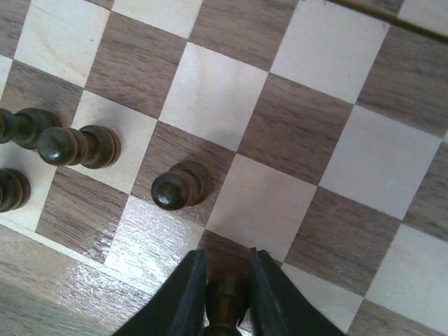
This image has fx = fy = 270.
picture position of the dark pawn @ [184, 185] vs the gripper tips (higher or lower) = Higher
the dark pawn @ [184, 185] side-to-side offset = Left: 0.012 m
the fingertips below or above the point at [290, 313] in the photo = Above
